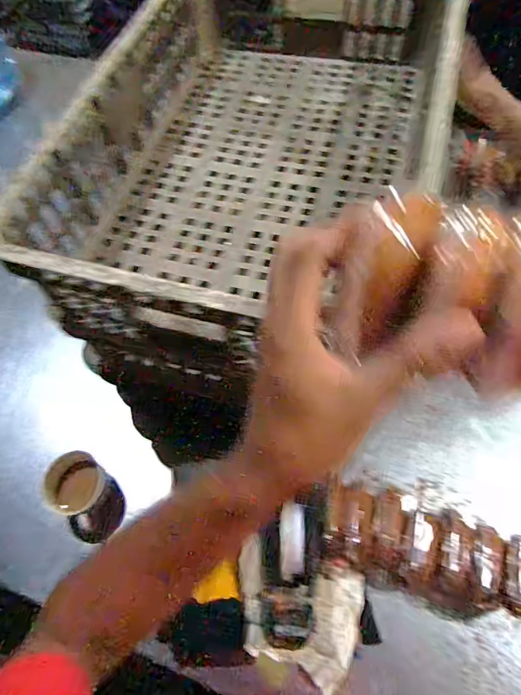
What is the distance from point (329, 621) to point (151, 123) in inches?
28.92

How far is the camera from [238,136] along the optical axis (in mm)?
646

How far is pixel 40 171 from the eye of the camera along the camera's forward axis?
0.463 meters

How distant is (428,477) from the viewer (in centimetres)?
67.6

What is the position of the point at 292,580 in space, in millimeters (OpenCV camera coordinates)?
(38, 277, 536)

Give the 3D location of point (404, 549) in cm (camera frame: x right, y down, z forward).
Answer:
(17.9, 25.1, 56.2)

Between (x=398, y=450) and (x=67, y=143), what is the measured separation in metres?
0.621

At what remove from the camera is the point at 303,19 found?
2.270 feet

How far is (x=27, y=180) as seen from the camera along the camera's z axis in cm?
44.9

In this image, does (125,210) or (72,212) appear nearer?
(72,212)

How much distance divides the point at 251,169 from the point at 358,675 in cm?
67.9

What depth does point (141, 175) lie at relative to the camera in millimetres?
617

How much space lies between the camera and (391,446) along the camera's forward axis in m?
0.693

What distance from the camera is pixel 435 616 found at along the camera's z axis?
59.0 centimetres

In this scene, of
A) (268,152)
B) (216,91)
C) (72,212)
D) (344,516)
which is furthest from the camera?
(216,91)

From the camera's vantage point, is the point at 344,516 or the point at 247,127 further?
the point at 247,127

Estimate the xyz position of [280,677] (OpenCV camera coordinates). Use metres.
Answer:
(0.024, 0.414, 0.567)

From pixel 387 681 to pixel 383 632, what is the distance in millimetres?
52

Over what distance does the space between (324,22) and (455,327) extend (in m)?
0.701

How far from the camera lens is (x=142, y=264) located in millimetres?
550

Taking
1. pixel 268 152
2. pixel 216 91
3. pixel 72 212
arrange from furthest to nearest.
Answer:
1. pixel 216 91
2. pixel 268 152
3. pixel 72 212

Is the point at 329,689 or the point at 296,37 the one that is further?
the point at 296,37

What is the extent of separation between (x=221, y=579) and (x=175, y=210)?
1.642ft
